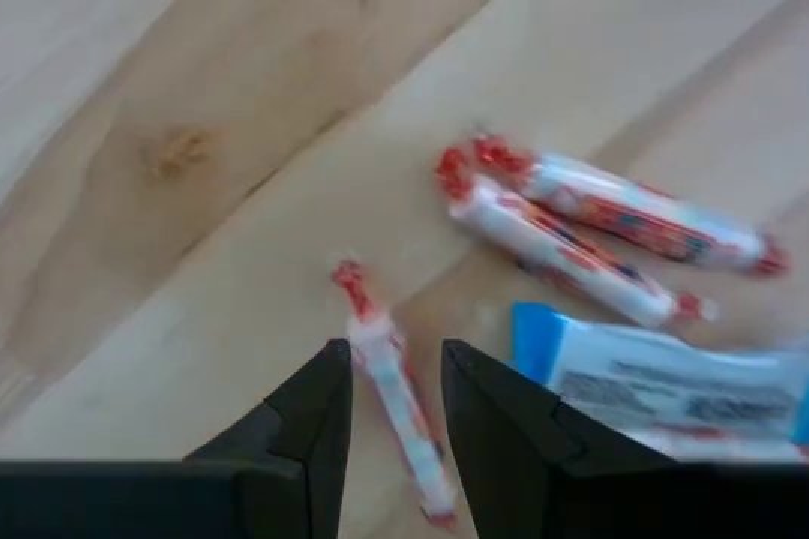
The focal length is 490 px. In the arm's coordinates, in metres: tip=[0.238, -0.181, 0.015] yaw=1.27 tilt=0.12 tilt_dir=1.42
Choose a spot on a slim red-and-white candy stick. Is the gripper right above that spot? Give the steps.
Slim red-and-white candy stick: at (377, 343)
Spot straight below the gripper: (386, 330)
Gap right in the image ≈ -0.002 m
Gap up in the image ≈ -0.003 m
Image right, in the arm's axes = (cos(yaw), sin(yaw)) = (cos(1.27), sin(1.27)) = (0.296, 0.955)
Image up, in the arm's axes = (-sin(yaw), cos(yaw)) = (-0.955, 0.296)
Move = gap right × image right + gap up × image up = -0.002 × (0.296, 0.955) + (-0.003) × (-0.955, 0.296) = (0.002, -0.003) m
Target = tip + move = (0.238, -0.181) + (0.002, -0.003) = (0.240, -0.184) m
Distance to move = √(0.002² + (-0.003)²) = 0.004 m
Lined up (within 0.02 m)? 0.004 < 0.02, so yes
